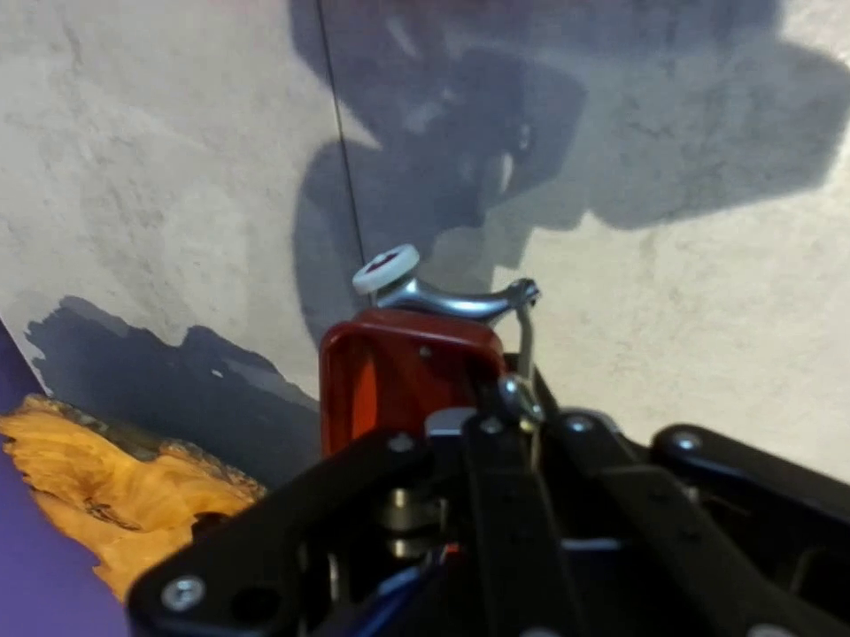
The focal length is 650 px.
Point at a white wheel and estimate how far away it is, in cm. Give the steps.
Pixel: (398, 259)
Opposite edges: (354, 286), (417, 251)
Apparent span = sqrt((417 - 354)**2 + (286 - 251)**2) = 72 px
Actual span ~ 1.9 cm
Distance from the camera = focal length * actual span / apparent span = 650 * 1.9 / 72 = 17.2 cm
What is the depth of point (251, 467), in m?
0.341
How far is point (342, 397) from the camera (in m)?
0.166
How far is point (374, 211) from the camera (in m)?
0.211
